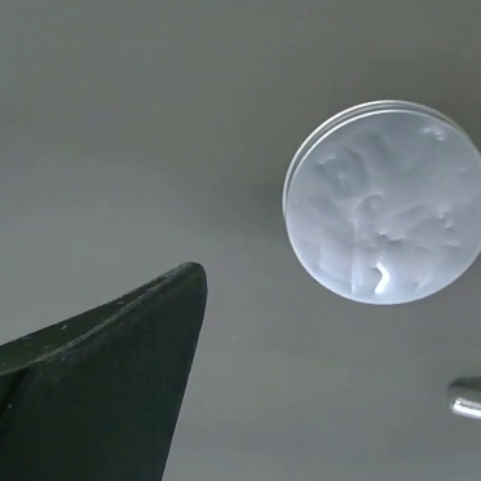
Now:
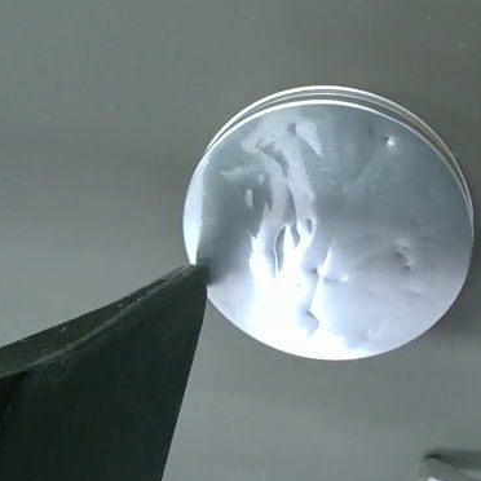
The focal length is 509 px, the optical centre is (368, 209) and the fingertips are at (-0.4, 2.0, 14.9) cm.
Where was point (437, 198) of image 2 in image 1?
[468, 176]
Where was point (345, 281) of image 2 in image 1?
[402, 241]
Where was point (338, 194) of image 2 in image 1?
[397, 177]
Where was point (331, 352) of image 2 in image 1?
[392, 298]
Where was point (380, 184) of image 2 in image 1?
[428, 167]
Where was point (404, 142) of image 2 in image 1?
[445, 136]
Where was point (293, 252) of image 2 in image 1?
[364, 222]
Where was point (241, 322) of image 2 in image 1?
[326, 279]
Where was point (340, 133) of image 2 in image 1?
[399, 132]
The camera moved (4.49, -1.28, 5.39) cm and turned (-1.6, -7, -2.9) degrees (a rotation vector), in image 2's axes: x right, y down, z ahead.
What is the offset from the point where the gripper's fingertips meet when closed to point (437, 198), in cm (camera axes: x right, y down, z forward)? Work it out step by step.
Match in image 1: (468, 176)
Lens distortion: small
With the camera's turn undone = (468, 176) rotated by (1.6, 7, 2.9) degrees = (537, 167)
Parallax in x = 537 - 437 = 100 px
Pixels from centre = 537 - 368 = 169 px
Depth = (focal length * move right - pixels from centre * move ahead) / parallax = (509 * 4.49 - 169 * 5.39) / 100 = (2285.41 - 910.91) / 100 = 1374.5 / 100 = 13.7 cm
Right of the camera = (x - centre x) * depth / focal length = (437 - 368) * 13.7 / 509 = 1.9 cm
Down from the camera = (y - centre y) * depth / focal length = (198 - 209) * 13.7 / 509 = -0.3 cm
From the fingertips = (right, down, depth) - fingertips = (1.9, -0.3, 13.7) - (-0.4, 2.0, 14.9) = (2.3, -2.3, -1.2) cm
If I closed now, would that point be between the fingertips? no
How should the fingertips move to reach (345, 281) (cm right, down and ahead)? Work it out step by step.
Match in image 1: (402, 241)
Lens distortion: small
With the camera's turn undone = (402, 241) rotated by (1.6, 7, 2.9) degrees = (464, 230)
Parallax in x = 464 - 345 = 119 px
Pixels from centre = 464 - 368 = 96 px
Depth = (focal length * move right - pixels from centre * move ahead) / parallax = (509 * 4.49 - 96 * 5.39) / 119 = (2285.41 - 517.44) / 119 = 1767.97 / 119 = 14.9 cm
Right of the camera = (x - centre x) * depth / focal length = (345 - 368) * 14.9 / 509 = -0.7 cm
Down from the camera = (y - centre y) * depth / focal length = (281 - 209) * 14.9 / 509 = 2.1 cm
From the fingertips = (right, down, depth) - fingertips = (-0.7, 2.1, 14.9) - (-0.4, 2.0, 14.9) = (-0.3, 0.1, 0.0) cm
If I closed now, would that point be between the fingertips? yes
